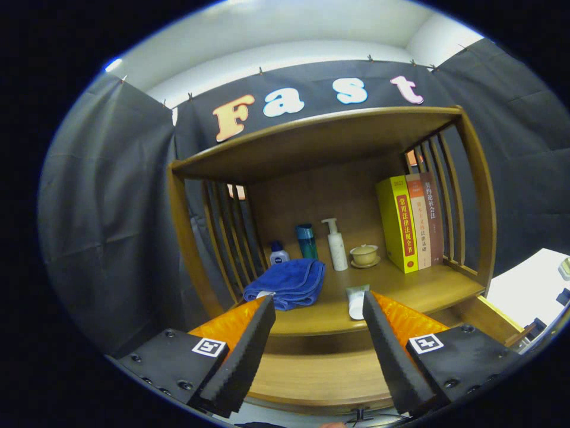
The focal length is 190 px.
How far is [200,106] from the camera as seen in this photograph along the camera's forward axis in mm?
1161

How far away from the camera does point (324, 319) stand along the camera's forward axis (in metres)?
0.37

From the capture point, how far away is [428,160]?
1.401 ft

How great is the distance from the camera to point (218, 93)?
1.16 meters

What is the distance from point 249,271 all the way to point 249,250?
2.93 inches

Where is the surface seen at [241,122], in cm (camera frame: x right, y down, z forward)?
(-29.8, -66.4, 109.5)

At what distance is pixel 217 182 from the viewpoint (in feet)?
1.75

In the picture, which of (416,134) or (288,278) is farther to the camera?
(288,278)

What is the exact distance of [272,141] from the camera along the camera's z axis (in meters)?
0.34

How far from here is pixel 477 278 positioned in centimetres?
25.7

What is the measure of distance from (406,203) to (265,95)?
1.21 meters

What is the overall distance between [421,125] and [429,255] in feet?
1.35

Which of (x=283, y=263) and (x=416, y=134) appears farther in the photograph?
(x=283, y=263)

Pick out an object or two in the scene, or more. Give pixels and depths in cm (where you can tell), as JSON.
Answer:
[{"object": "wooden countertop", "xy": [444, 288], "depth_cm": 31.2}, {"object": "drawer", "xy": [319, 371]}, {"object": "small blue-capped bottle", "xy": [278, 254], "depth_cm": 65.4}, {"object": "top shelf", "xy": [319, 139], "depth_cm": 36.6}, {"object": "white table", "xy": [533, 288]}, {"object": "teal bottle", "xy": [306, 240], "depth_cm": 62.4}]

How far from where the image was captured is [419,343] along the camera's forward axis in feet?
0.17

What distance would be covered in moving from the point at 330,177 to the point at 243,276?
0.46 m

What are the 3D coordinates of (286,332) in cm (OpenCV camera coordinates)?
(-0.9, 29.0, 34.6)

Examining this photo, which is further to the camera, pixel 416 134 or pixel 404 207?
pixel 404 207
